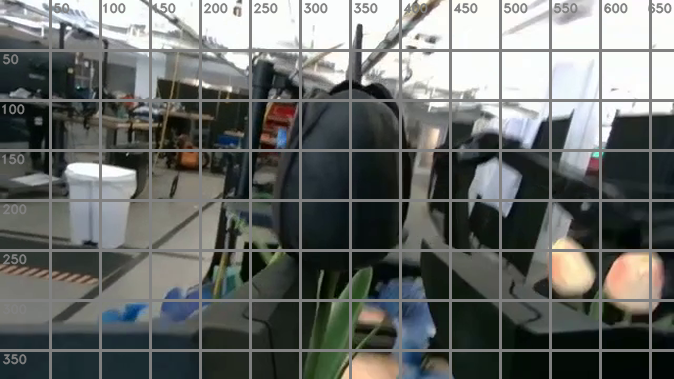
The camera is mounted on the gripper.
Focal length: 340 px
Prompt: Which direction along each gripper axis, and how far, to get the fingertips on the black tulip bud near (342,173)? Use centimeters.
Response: The black tulip bud near (342,173) is 0.9 cm left, 3.2 cm up and 1.9 cm back.

